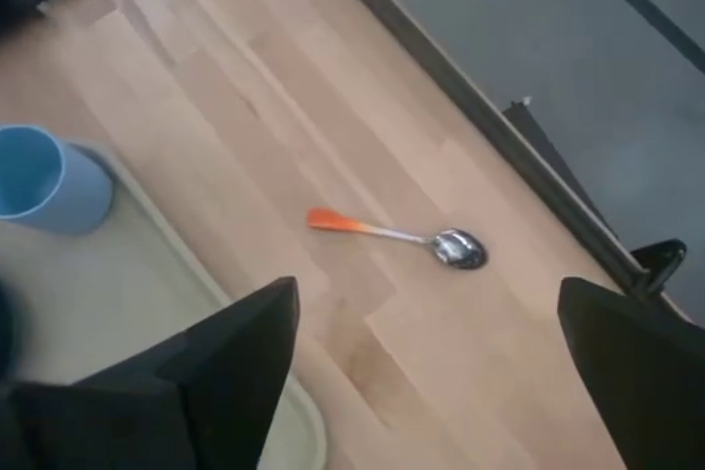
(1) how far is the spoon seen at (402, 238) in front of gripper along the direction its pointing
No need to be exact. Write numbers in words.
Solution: thirteen inches
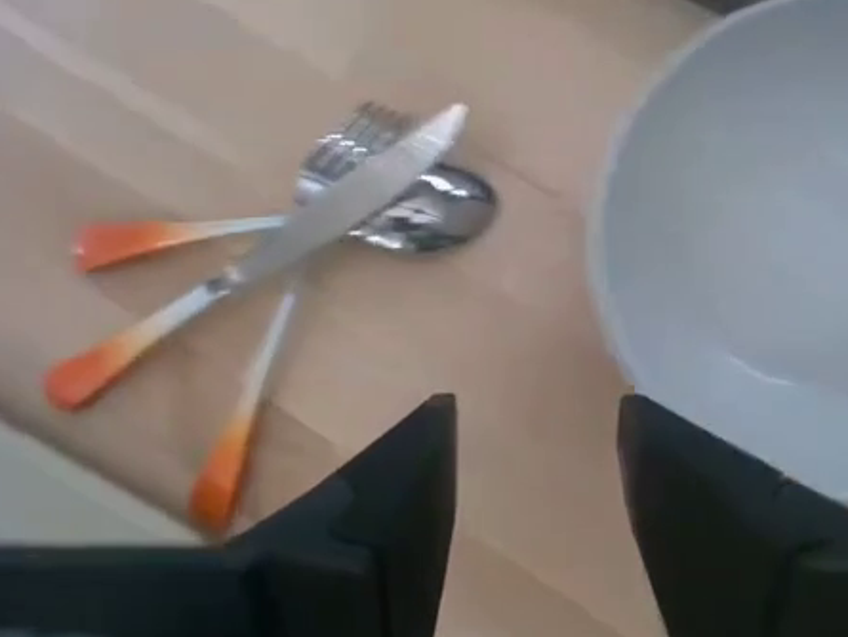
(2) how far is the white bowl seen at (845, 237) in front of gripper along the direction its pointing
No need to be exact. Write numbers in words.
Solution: six inches
